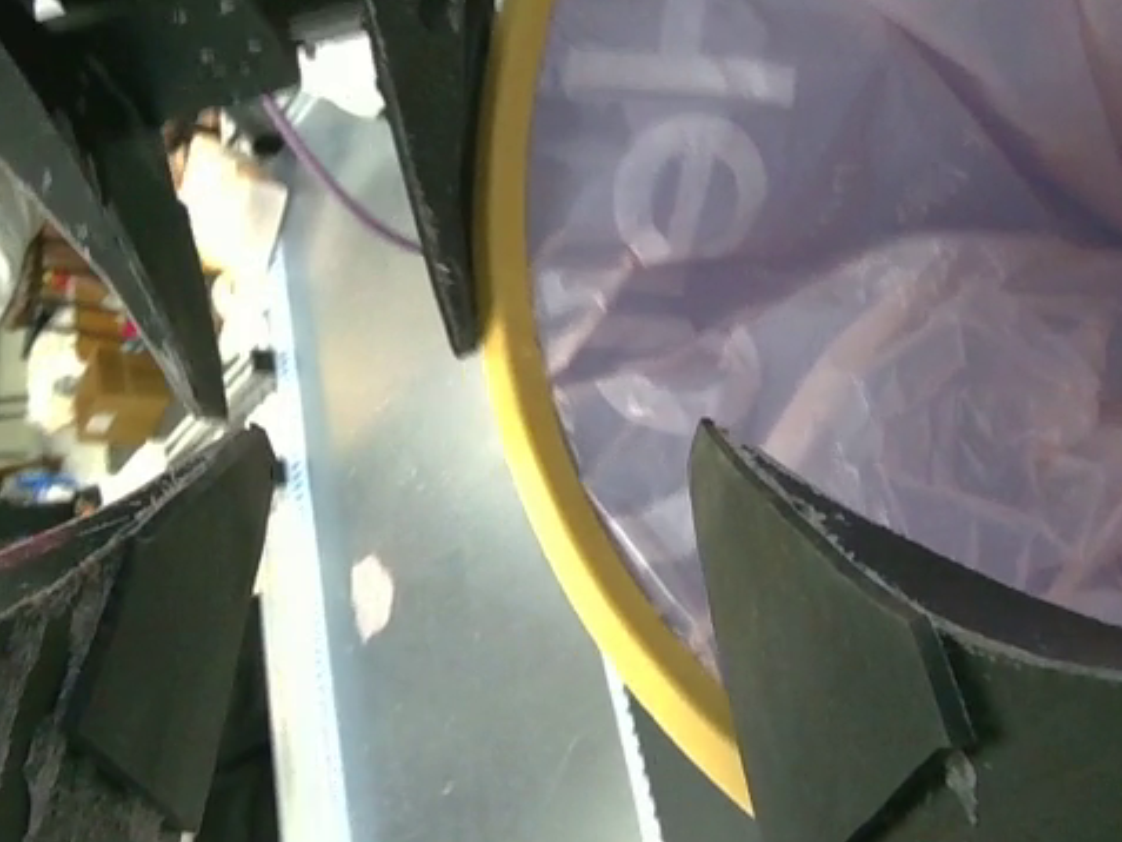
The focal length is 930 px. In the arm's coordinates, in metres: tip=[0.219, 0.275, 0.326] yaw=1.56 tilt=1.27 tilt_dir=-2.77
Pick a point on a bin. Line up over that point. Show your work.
Bin: at (871, 83)
Spot straight below the gripper: (1116, 489)
Offset right in the picture: about 0.018 m, after correcting for the viewing angle (in raw pixels, the point is left of the landing spot)
Offset up in the picture: about 0.093 m
Picture right, in the arm's axes = (cos(yaw), sin(yaw)) = (cos(1.56), sin(1.56)) = (0.011, 1.000)
Picture up, in the arm's axes = (-sin(yaw), cos(yaw)) = (-1.000, 0.011)
Move = offset right * picture right + offset up * picture up = 0.018 * (0.011, 1.000) + 0.093 * (-1.000, 0.011) = (-0.093, 0.019) m
Goal = tip + move = (0.219, 0.275) + (-0.093, 0.019) = (0.126, 0.294) m
Length of the move = sqrt((-0.093)^2 + 0.019^2) = 0.095 m
Lined up already (within 0.02 m)? 0.095 >= 0.02, so no
